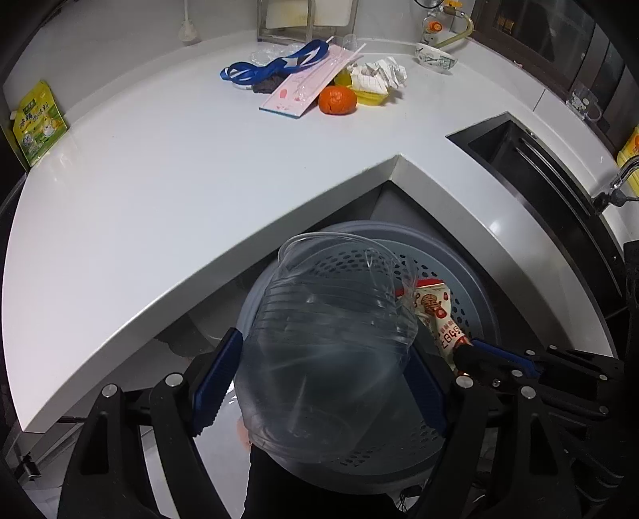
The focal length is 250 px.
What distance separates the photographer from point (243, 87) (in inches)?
10.15

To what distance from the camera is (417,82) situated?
33.3cm

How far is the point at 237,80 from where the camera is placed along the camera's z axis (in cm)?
23.9

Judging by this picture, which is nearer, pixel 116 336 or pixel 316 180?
pixel 116 336

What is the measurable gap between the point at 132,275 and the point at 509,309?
33.5 centimetres

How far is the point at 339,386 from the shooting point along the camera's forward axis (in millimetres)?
85

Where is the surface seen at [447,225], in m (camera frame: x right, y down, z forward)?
(0.124, -0.040, 0.212)

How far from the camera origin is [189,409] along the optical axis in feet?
0.20

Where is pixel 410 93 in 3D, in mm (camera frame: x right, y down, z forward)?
(143, -273, 294)

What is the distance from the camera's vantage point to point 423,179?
0.669 ft

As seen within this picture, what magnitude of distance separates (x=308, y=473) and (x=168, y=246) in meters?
0.20

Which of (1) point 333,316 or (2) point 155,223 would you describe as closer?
(1) point 333,316

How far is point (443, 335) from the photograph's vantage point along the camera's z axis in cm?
14.8

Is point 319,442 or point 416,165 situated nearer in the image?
point 319,442

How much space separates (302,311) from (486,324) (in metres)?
0.22

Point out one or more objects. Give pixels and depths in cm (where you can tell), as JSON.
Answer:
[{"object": "blue strap", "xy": [276, 66], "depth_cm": 22.8}, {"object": "dark sink", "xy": [531, 168]}, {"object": "white counter", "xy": [160, 168], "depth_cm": 17.5}, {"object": "pink flat box", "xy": [304, 86], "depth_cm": 22.3}, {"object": "clear plastic cup", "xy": [328, 339]}, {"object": "yellow-green pouch", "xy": [38, 120]}]

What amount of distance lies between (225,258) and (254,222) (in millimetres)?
30

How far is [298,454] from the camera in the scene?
7.6 centimetres
